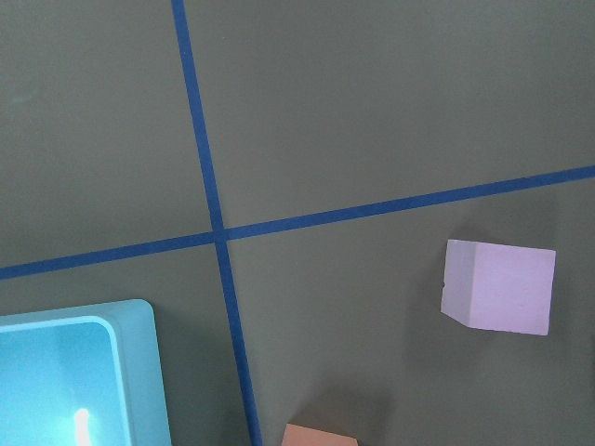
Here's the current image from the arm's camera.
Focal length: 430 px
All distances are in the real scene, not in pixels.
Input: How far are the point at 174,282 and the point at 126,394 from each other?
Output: Roughly 10.7 cm in a straight line.
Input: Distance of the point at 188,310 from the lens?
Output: I'd say 37.0 cm.
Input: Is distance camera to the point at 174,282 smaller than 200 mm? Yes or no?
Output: no
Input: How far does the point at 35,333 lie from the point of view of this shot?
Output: That's 36.7 cm.
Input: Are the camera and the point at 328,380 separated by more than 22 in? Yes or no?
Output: no
